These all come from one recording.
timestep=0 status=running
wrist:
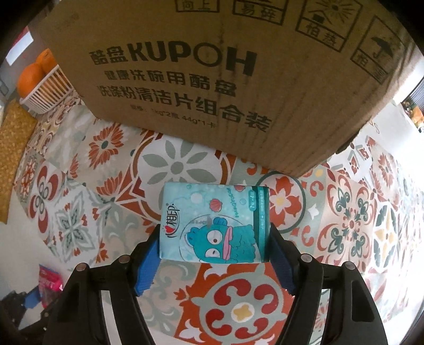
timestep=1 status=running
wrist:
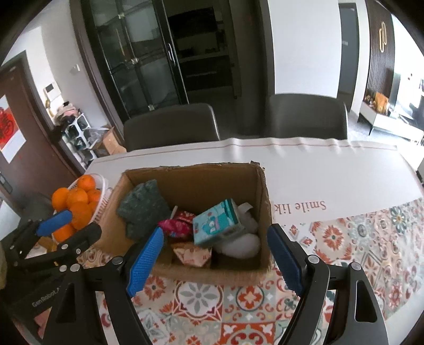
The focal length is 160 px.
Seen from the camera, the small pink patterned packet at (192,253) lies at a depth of 23.9 centimeters.
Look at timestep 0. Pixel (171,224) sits 9.7 centimeters from the camera.
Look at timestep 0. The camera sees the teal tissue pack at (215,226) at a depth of 9.7 centimeters.
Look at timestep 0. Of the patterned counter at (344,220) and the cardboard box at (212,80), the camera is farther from the patterned counter.
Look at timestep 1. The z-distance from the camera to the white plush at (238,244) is 21.4 centimeters.
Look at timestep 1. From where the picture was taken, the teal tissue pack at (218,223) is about 22.0 centimeters away.
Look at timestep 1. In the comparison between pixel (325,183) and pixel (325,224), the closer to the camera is pixel (325,224).
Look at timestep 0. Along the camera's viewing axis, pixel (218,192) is 10.3 centimeters out.
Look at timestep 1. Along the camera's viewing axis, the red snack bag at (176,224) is 25.6 centimeters out.
